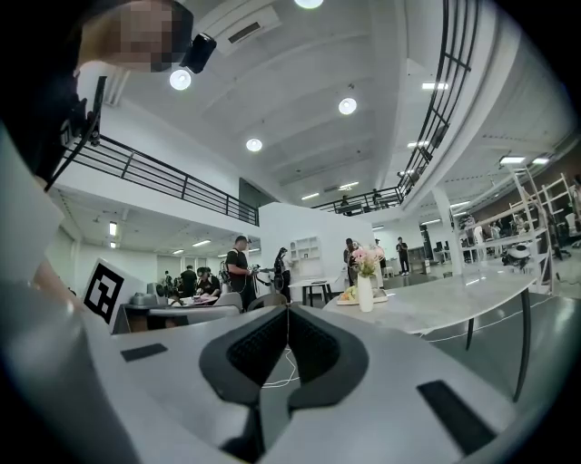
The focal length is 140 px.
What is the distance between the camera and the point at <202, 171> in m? Around 3.83 meters.
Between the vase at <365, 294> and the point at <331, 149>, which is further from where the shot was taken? The point at <331, 149>.
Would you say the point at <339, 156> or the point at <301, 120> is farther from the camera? The point at <339, 156>.
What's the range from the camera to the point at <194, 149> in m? Around 3.57 meters.
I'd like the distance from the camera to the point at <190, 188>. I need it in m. Around 3.24 meters.
